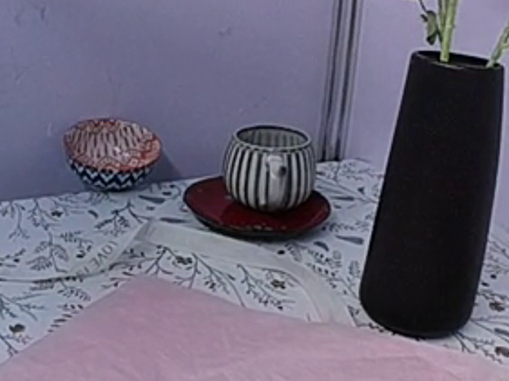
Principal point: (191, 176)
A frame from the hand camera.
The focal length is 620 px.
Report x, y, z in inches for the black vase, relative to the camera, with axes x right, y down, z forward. (6.8, 1.4, 16.6)
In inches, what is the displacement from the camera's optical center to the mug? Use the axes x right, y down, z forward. (3.1, -0.6, 24.3)
